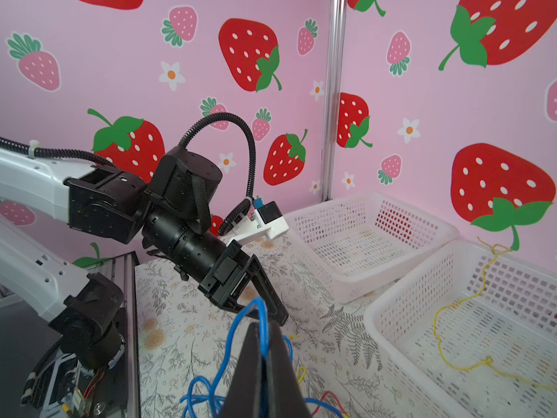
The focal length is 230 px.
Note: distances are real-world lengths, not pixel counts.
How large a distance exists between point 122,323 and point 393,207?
0.725 m

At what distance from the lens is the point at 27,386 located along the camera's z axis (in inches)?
14.01

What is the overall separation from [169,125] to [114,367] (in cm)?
51.1

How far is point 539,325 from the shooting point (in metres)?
0.452

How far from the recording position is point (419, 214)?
633 mm

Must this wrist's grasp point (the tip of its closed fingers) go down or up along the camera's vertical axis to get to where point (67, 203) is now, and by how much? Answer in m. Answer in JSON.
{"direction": "up", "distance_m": 0.054}

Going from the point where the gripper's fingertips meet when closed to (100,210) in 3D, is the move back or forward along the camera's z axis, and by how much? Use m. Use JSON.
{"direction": "forward", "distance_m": 0.155}

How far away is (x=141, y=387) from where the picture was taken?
0.374 metres

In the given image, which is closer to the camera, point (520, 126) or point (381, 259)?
point (520, 126)

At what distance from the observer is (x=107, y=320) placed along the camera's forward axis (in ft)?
1.173

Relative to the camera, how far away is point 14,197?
24.3 cm

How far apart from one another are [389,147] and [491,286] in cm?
39.5

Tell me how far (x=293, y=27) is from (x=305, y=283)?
67.8 centimetres

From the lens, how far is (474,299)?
0.515 m

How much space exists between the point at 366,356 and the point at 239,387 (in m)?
0.439

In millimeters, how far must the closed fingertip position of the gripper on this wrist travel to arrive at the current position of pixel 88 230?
273

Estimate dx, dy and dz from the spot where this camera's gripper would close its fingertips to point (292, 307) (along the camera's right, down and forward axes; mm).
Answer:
(36, 149, 415)

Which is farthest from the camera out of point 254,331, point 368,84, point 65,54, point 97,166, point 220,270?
point 368,84

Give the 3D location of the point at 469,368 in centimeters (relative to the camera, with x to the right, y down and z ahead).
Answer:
(30.4, 23.8, 40.0)

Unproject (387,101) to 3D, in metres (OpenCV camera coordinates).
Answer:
(0.312, -0.291, 0.689)

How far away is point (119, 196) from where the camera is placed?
256mm

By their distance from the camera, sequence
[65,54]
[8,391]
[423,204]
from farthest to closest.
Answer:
[423,204]
[65,54]
[8,391]

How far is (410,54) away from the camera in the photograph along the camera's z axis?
23.85 inches

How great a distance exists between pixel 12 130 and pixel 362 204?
2.882ft

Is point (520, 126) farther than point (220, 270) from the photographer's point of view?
Yes

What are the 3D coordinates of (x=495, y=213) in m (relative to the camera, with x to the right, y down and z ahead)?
(0.475, 0.007, 0.546)

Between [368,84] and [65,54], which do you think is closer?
[65,54]
